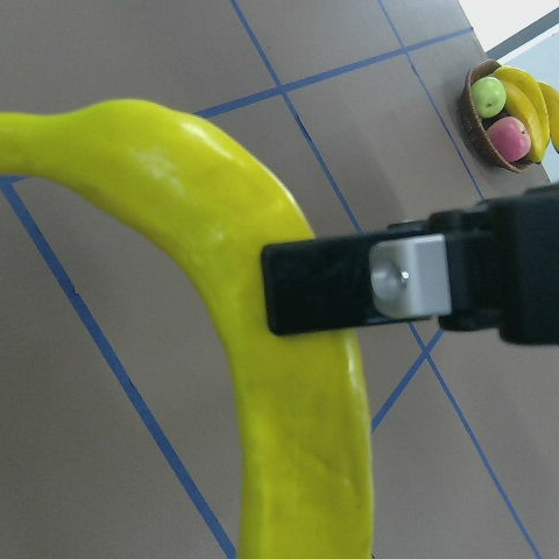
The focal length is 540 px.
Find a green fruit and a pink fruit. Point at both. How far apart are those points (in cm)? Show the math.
Green fruit: pixel (488, 92), depth ≈ 102.1 cm
Pink fruit: pixel (509, 139), depth ≈ 101.1 cm
Offset in the image plane ≈ 9.7 cm
Depth offset = 102.1 − 101.1 = 1.0 cm
Straight-line distance = √(offset in the image plane² + depth offset²) = √(9.7² + 1.0²) = 9.8 cm
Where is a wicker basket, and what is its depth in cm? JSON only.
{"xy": [473, 127], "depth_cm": 102.2}
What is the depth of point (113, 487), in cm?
40.7
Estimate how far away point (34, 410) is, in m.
0.386
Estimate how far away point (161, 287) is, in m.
0.486
